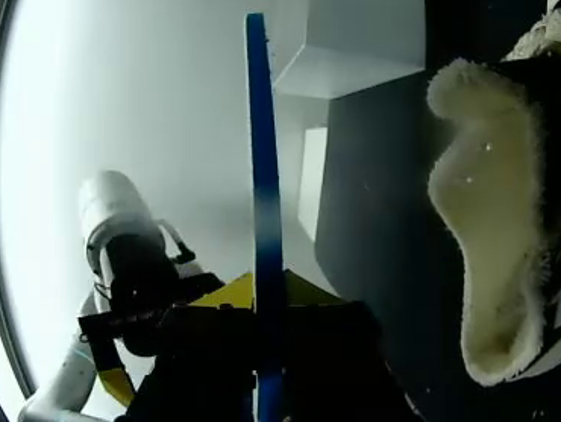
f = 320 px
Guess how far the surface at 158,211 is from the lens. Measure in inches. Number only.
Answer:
61
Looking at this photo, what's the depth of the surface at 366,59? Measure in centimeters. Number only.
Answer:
31
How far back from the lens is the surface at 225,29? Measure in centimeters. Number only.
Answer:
134
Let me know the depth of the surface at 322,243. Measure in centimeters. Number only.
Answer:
69
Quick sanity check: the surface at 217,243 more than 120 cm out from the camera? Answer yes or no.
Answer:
Yes.
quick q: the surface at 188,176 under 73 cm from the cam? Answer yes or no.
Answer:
No.
